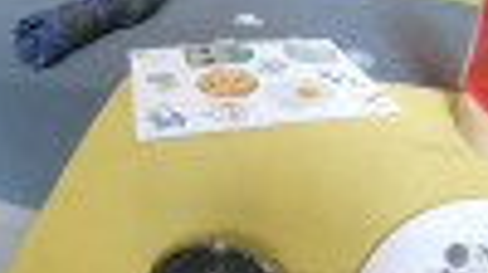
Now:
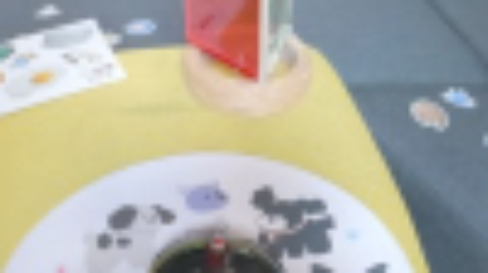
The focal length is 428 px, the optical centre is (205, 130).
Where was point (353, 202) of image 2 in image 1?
out of view
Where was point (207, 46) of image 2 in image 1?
[485, 98]
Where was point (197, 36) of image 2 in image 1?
[475, 87]
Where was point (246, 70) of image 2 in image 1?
out of view
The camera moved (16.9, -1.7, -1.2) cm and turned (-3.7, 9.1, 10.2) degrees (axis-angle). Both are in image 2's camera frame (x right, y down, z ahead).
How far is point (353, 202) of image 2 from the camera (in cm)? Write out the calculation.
Match in image 1: out of view, so can't triangulate
Estimated depth ≈ 24.7 cm
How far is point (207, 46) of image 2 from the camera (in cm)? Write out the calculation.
Match in image 1: (485, 98)
Lens distortion: too large to triangulate
Estimated depth ≈ 32.9 cm
